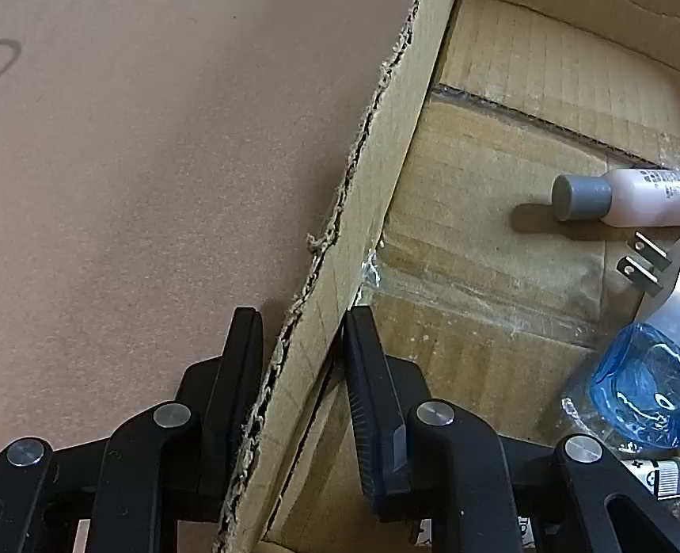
The depth of the spot at pixel <71, 139> is 16.0 cm.
Between the spot at pixel <594, 461> and the spot at pixel <600, 5>, the one lying at greater depth is the spot at pixel <600, 5>.
Measured from the camera, the spot at pixel <24, 427> is 12.0 cm away.
In camera coordinates, the spot at pixel <362, 2> has a depth of 20.0 cm.
Measured point to point, the spot at pixel <24, 427> and the spot at pixel <647, 429> are 18.1 cm apart.
In this image, the depth of the spot at pixel <62, 226> is roughly 14.6 cm.
The depth of the spot at pixel <647, 429> is 11.5 cm.
From the spot at pixel <362, 2> to the spot at pixel <71, 139> it is 14.3 cm.
